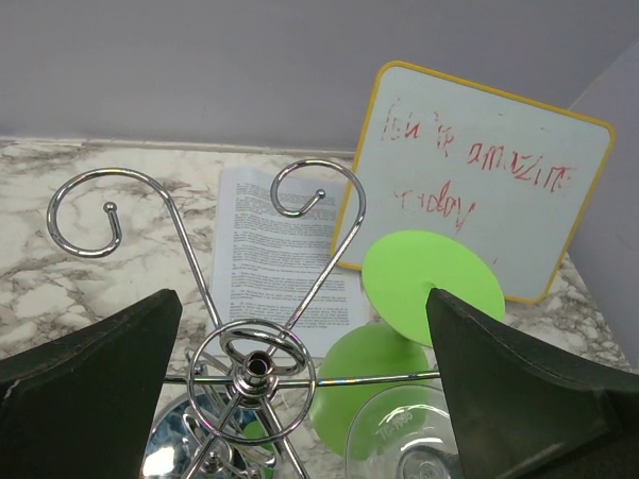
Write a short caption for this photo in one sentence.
A shiny metal rack stands before a printed page and a handwritten whiteboard on a marbled surface.
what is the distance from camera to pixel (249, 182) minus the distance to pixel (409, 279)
~17.1 inches
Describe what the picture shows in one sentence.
Between two dark gripper fingers, a curled chrome rack is seen with bright green round shapes and clear glassware, while a page of printed text and a yellow-framed whiteboard with red handwriting are behind it.
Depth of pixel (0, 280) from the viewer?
~19.0 inches
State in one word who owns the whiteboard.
Unknown
